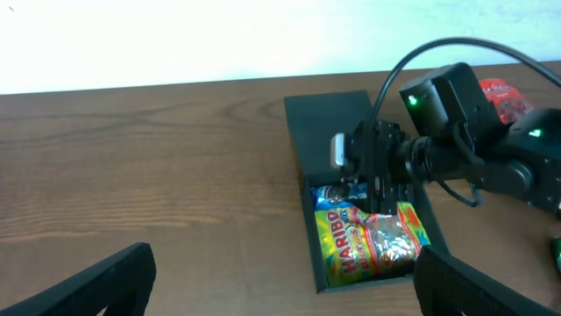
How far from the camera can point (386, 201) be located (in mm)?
381

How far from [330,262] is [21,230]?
0.551m

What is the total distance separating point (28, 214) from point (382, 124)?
2.094ft

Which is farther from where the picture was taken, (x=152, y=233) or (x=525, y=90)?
(x=525, y=90)

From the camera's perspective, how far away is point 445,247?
435 millimetres

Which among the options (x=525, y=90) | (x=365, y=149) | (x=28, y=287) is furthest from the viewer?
(x=525, y=90)

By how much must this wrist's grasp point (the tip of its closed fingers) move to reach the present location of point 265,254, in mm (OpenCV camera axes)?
(-29, 132, 398)

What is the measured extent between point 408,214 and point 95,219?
22.27 inches

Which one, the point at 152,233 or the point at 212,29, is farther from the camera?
the point at 212,29

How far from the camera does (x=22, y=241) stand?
496 millimetres

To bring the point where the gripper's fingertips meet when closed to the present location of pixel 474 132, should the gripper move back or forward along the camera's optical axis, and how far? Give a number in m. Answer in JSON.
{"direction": "forward", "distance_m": 0.180}

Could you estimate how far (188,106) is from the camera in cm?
65.4

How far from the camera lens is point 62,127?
619 mm

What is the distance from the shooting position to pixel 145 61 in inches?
26.16

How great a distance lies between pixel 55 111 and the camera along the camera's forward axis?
64.1 centimetres

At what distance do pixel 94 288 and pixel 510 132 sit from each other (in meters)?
0.338

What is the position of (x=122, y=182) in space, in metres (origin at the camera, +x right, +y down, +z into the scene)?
(-0.314, 0.047, 0.556)

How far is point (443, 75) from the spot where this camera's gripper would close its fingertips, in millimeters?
259

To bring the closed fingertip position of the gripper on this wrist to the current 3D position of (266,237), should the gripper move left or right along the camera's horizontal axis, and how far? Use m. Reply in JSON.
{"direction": "left", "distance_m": 0.026}

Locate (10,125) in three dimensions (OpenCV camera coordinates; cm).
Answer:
(-59.8, -7.3, 61.9)

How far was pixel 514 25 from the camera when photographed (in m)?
0.671

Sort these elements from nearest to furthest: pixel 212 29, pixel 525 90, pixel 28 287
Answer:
pixel 28 287
pixel 212 29
pixel 525 90

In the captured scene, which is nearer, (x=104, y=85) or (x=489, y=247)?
(x=489, y=247)

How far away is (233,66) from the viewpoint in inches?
27.35

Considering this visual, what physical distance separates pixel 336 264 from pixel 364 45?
0.504 meters

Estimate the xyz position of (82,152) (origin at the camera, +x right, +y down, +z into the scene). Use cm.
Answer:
(-41.5, -1.2, 58.7)

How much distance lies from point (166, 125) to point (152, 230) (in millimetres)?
235
